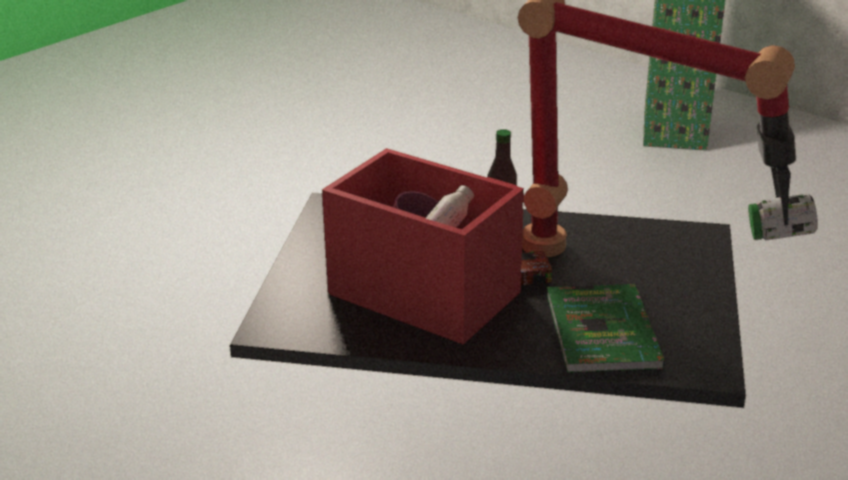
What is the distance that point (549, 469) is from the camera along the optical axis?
274.7 cm

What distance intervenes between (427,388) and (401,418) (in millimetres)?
134

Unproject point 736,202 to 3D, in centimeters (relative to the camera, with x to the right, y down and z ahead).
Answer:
(100.1, -12.0, 383.9)

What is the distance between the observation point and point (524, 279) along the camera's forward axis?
2253 millimetres

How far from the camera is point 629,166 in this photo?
4.065m

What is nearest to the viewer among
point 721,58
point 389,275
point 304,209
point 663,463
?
point 721,58

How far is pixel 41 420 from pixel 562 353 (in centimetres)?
146.4

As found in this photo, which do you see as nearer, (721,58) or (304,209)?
(721,58)

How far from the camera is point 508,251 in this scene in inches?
84.46

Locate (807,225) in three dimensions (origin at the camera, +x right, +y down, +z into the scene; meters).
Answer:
(0.670, -0.025, 2.094)

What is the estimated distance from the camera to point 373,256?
2127 millimetres

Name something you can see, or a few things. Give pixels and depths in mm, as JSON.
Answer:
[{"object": "book", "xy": [604, 328], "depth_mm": 2103}]

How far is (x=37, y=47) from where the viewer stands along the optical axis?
16.553 feet

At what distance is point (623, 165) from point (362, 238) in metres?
2.116

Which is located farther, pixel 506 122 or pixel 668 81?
pixel 506 122

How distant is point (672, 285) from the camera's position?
2.254m

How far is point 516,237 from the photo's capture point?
2157mm

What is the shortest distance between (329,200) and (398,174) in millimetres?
189
